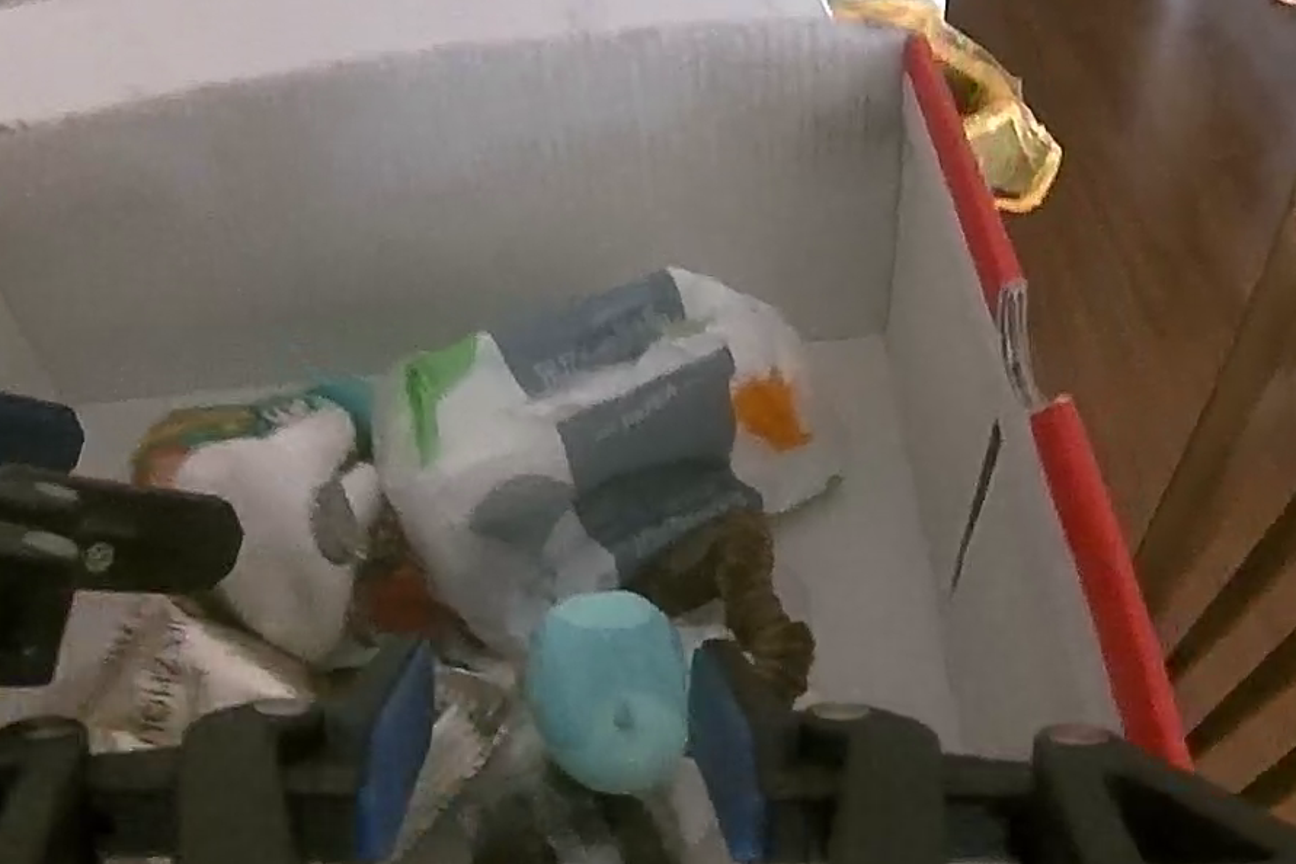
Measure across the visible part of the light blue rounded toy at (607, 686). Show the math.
Real size ~ 3.8 cm
Edge pixels: (607, 592), (607, 793)
Size in pixels = 793 - 592 = 201 px
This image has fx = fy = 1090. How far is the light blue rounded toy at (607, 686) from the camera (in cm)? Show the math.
Distance = focal length * real size / size in pixels = 1090 * 3.8 / 201 = 20.6 cm
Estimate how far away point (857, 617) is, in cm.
26.5
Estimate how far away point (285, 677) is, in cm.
21.7
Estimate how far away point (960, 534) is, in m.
0.237
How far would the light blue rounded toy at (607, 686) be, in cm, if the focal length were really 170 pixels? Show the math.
Distance = focal length * real size / size in pixels = 170 * 3.8 / 201 = 3.2 cm
